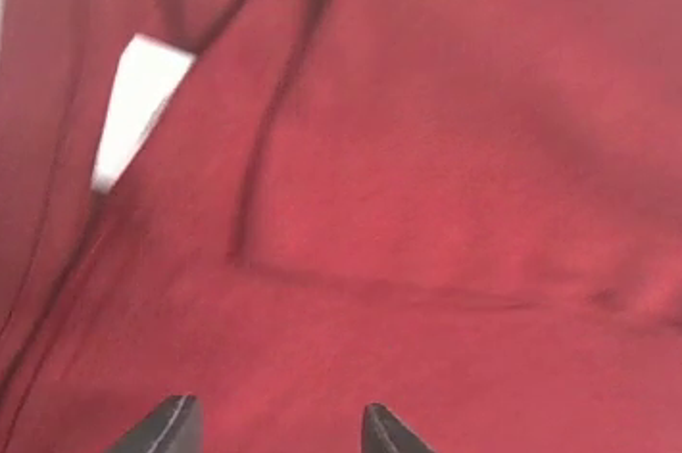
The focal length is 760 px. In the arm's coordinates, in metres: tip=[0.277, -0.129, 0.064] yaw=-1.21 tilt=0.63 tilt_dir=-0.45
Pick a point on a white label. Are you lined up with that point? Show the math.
White label: pixel (152, 68)
Going straight down, the gripper lands at: (190, 325)
Error right in the picture ~ -0.003 m
Error up in the picture ~ 0.060 m
Picture right, in the arm's axes = (cos(yaw), sin(yaw)) = (cos(-1.21), sin(-1.21)) = (0.353, -0.936)
Picture up, in the arm's axes = (-sin(yaw), cos(yaw)) = (0.936, 0.353)
Move = error right * picture right + error up * picture up = -0.003 * (0.353, -0.936) + 0.060 * (0.936, 0.353) = (0.055, 0.024) m
New position = tip + move = (0.277, -0.129) + (0.055, 0.024) = (0.332, -0.105) m
Length of the move = sqrt(0.055**2 + 0.024**2) = 0.060 m
Lined up (within 0.02 m)? 0.060 >= 0.02, so no
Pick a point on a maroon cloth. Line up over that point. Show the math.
Maroon cloth: pixel (523, 160)
Going straight down, the gripper lands at: (190, 325)
Error right in the picture ~ 0.095 m
Error up in the picture ~ 0.033 m
Picture right, in the arm's axes = (cos(yaw), sin(yaw)) = (cos(-1.21), sin(-1.21)) = (0.353, -0.936)
Picture up, in the arm's axes = (-sin(yaw), cos(yaw)) = (0.936, 0.353)
Move = error right * picture right + error up * picture up = 0.095 * (0.353, -0.936) + 0.033 * (0.936, 0.353) = (0.064, -0.077) m
New position = tip + move = (0.277, -0.129) + (0.064, -0.077) = (0.341, -0.206) m
Length of the move = sqrt(0.064**2 + (-0.077)**2) = 0.100 m
Already lined up (within 0.02 m)? 0.100 >= 0.02, so no
